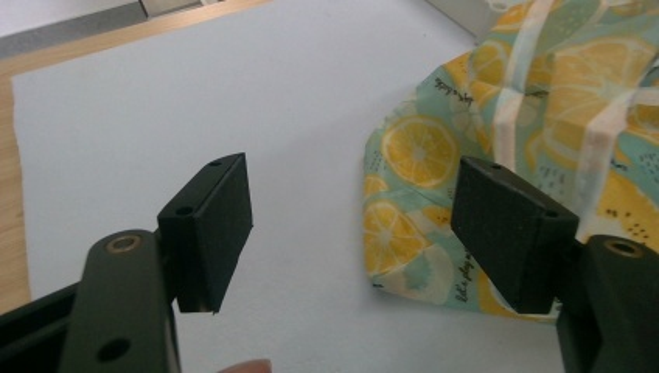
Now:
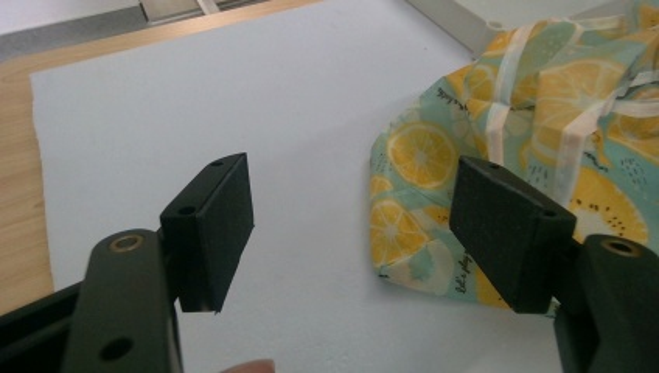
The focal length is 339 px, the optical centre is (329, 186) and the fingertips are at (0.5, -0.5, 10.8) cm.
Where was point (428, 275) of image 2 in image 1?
[425, 284]
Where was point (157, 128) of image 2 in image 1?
[144, 128]
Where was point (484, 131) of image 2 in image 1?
[491, 122]
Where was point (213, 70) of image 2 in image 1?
[204, 65]
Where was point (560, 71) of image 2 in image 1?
[580, 52]
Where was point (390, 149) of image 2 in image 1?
[386, 146]
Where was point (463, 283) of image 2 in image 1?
[464, 291]
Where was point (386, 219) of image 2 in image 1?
[380, 224]
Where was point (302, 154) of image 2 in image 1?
[294, 153]
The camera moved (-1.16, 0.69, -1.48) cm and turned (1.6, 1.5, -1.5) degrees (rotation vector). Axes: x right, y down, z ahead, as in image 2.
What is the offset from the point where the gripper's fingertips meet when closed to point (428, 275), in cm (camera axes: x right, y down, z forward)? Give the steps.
Same point in image 1: (425, 284)
Lens distortion: small
Without the rotation = (425, 284) rotated by (-1.6, -1.5, 1.5) degrees = (414, 296)
Shift in y = 296 - 275 = 21 px
Pixels from centre = 296 - 186 = 110 px
Depth = (focal length · move down - pixels from centre · move ahead) / shift = (339 · 0.69 - 110 · (-1.48)) / 21 = (233.91 - (-162.8)) / 21 = 396.71 / 21 = 18.9 cm
Right of the camera = (x - centre x) · depth / focal length = (428 - 329) · 18.9 / 339 = 5.5 cm
Down from the camera = (y - centre y) · depth / focal length = (275 - 186) · 18.9 / 339 = 5.0 cm
Offset = (right, down, depth) - fingertips = (5.5, 5.0, 18.9) - (0.5, -0.5, 10.8) = (5.0, 5.5, 8.1) cm
Between the fingers? no
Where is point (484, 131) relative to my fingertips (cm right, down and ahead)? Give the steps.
Same point in image 1: (491, 122)
Lens distortion: small
Without the rotation = (491, 122) rotated by (-1.6, -1.5, 1.5) degrees = (481, 137)
Shift in y = 137 - 131 = 6 px, too small to triangulate
Depth by eye ≈ 20.0 cm
Right of the camera = (x - centre x) · depth / focal length = (484 - 329) · 20.0 / 339 = 9.1 cm
Down from the camera = (y - centre y) · depth / focal length = (131 - 186) · 20.0 / 339 = -3.2 cm
Offset = (right, down, depth) - fingertips = (9.1, -3.2, 20.0) - (0.5, -0.5, 10.8) = (8.6, -2.7, 9.2) cm
Between the fingers? no
